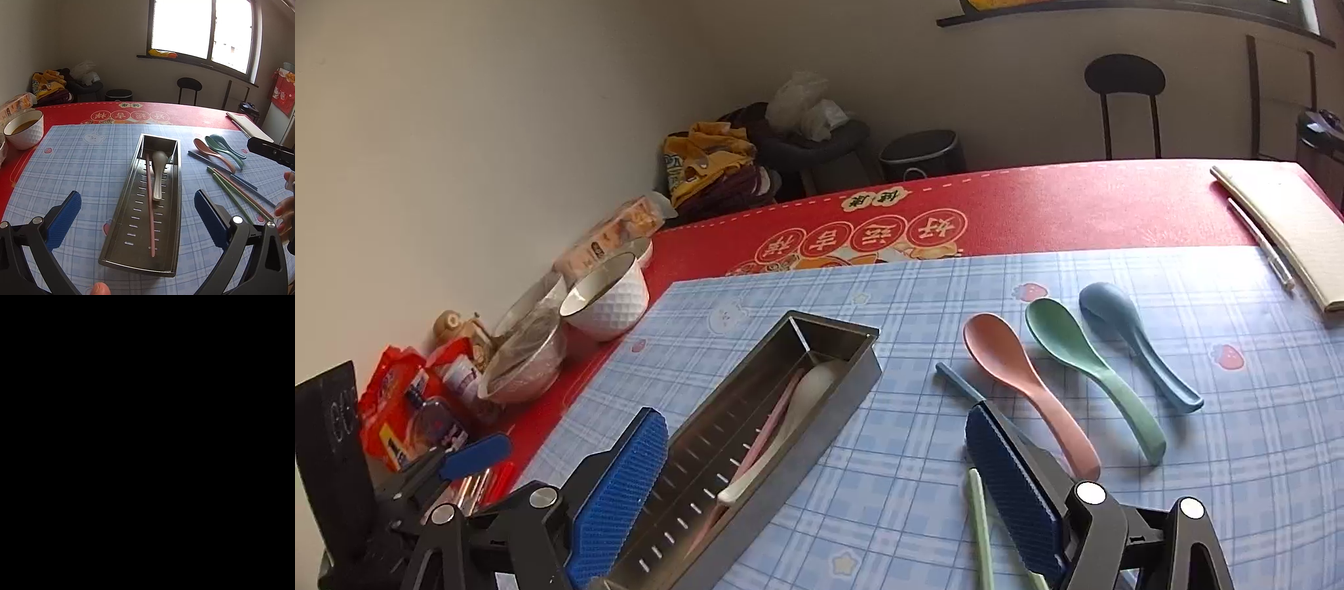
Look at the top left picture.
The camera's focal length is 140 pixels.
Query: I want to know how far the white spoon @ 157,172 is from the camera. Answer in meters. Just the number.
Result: 0.287
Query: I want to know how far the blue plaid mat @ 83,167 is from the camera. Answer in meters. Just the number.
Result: 0.284
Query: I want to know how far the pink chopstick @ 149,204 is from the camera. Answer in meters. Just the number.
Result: 0.233
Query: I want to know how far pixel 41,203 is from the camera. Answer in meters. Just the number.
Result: 0.196
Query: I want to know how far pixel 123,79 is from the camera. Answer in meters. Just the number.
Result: 1.155
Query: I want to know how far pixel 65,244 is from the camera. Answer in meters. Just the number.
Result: 0.153
